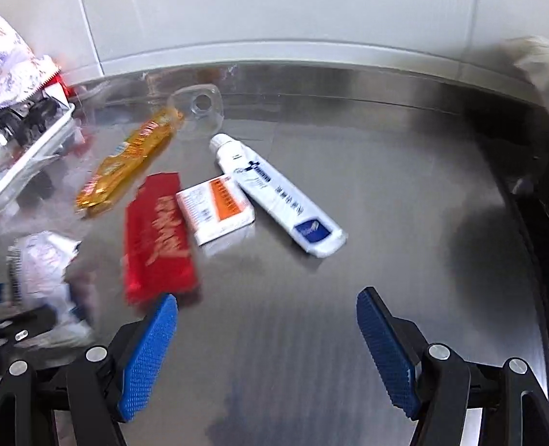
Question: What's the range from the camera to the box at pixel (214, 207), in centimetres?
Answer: I'd estimate 23.6 cm.

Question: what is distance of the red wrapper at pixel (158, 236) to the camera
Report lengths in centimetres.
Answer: About 22.4 cm.

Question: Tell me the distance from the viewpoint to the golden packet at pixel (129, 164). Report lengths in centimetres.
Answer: Approximately 29.8 cm.

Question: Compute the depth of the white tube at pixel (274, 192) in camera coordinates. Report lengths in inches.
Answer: I'd say 10.3 in.

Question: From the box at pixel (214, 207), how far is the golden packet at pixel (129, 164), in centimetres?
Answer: roughly 13.9 cm

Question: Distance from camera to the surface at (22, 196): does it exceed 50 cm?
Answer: no

